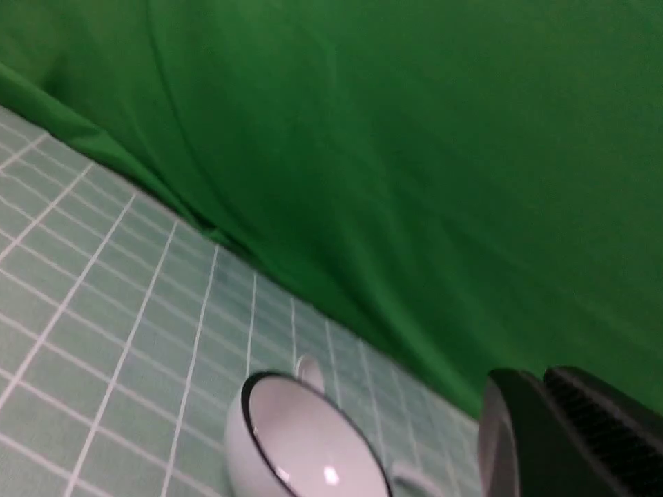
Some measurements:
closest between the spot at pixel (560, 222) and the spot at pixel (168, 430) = spot at pixel (168, 430)
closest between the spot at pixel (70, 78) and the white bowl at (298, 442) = white bowl at (298, 442)
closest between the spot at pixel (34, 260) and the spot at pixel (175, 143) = spot at pixel (34, 260)
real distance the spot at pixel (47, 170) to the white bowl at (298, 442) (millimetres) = 325
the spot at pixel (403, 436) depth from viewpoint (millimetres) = 593
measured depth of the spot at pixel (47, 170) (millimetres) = 534
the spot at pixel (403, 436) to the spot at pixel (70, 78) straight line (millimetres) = 469
